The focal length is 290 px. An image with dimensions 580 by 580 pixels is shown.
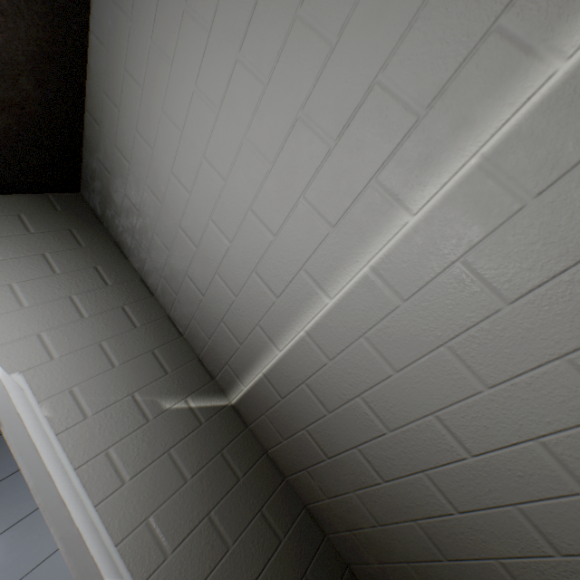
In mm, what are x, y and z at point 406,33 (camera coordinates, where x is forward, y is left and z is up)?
(712, -286, 631)

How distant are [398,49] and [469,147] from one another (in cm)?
31

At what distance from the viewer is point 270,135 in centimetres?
102

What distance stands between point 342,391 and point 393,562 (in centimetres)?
83

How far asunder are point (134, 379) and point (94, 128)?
149 centimetres

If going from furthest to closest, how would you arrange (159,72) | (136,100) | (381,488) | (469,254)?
(136,100), (159,72), (381,488), (469,254)

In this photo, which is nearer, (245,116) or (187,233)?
(245,116)

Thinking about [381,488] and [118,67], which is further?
[118,67]

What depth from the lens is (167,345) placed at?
1.71 metres

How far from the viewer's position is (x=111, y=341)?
157 cm

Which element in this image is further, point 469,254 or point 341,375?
point 341,375

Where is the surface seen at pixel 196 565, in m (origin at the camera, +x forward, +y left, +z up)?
(1.19, 0.38, -1.13)

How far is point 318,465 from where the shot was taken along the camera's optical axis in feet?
4.55

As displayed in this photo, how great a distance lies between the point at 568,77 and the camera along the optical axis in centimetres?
58

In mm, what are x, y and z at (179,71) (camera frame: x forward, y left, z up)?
(1192, 453, 900)

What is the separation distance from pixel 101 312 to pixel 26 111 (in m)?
1.14

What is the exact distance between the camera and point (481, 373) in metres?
0.83

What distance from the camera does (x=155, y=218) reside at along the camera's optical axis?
1616 mm

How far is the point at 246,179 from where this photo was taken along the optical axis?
115 centimetres

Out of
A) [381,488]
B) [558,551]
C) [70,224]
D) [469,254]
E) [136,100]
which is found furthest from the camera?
[70,224]

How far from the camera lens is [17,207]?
1780 mm

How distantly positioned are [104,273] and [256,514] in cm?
160

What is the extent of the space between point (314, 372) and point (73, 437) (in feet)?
3.51
